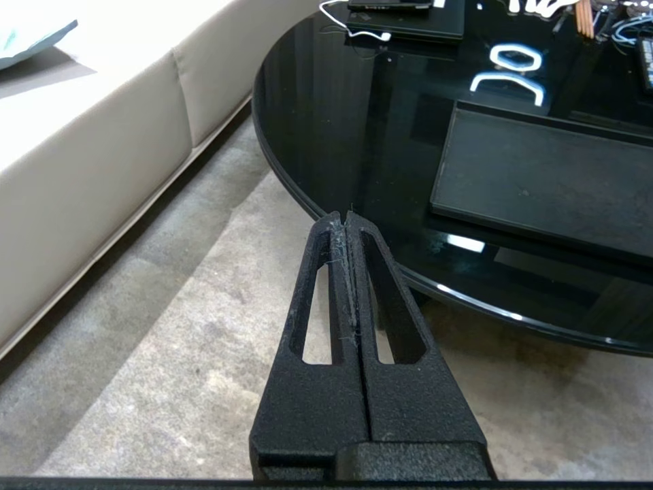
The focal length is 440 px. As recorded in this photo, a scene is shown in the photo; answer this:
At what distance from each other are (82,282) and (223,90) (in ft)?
1.925

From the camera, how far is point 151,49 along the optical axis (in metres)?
0.865

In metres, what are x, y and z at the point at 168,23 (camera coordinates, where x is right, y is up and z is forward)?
(-0.330, 0.461, 0.914)

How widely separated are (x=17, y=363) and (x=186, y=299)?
0.341 meters

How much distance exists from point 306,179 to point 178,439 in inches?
20.23

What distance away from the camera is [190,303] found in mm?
946

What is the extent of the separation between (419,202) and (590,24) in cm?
69.4

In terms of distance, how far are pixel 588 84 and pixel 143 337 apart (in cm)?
94.4

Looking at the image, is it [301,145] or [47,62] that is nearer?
[301,145]

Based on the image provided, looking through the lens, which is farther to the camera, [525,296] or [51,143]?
[51,143]

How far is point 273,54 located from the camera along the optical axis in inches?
31.22

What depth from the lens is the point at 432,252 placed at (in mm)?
489

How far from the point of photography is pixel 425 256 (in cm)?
48.3

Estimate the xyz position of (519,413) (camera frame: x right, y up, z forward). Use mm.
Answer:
(349, -307, 814)

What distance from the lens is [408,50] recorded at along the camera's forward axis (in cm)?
82.9

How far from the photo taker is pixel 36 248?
695 mm

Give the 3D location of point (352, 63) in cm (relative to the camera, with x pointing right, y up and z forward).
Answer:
(4.3, 31.6, 78.4)

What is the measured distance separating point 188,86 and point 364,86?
468 millimetres

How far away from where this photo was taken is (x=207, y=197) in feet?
3.891

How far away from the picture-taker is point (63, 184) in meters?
0.708

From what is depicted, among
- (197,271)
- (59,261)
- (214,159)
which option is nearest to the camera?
(59,261)

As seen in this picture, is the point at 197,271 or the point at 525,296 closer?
the point at 525,296

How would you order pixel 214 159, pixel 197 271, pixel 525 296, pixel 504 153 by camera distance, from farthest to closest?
pixel 214 159
pixel 197 271
pixel 504 153
pixel 525 296
